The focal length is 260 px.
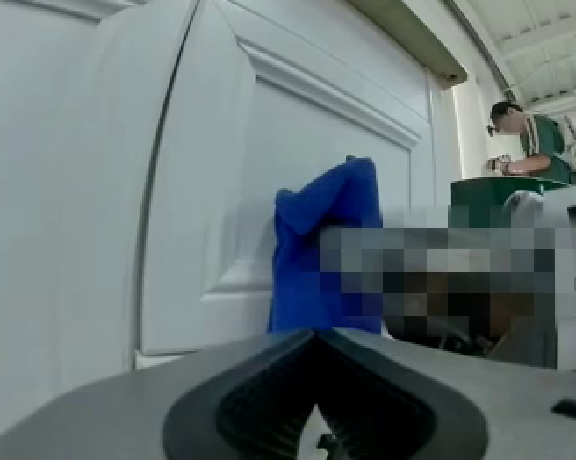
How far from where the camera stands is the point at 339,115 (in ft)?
0.687

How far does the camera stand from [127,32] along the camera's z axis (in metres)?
0.117

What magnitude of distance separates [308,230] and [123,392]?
110 mm

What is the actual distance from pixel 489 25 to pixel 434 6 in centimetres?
98.2

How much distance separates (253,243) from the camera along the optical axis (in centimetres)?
16.7

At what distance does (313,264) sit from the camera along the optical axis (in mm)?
155

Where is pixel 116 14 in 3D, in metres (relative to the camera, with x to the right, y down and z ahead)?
(-0.103, -0.121, 0.112)

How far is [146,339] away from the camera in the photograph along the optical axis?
0.418 feet

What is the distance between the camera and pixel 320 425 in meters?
0.190

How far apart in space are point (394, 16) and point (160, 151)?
295 millimetres

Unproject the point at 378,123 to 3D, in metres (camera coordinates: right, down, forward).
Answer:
(0.087, -0.103, 0.234)

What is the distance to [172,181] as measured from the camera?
0.449ft

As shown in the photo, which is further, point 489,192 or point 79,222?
point 489,192

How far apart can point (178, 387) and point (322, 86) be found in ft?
0.683

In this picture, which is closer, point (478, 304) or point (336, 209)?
point (478, 304)

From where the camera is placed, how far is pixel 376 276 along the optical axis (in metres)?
0.127

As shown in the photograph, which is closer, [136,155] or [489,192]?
[136,155]

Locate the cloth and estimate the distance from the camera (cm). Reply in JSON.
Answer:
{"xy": [299, 273], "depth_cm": 15.5}
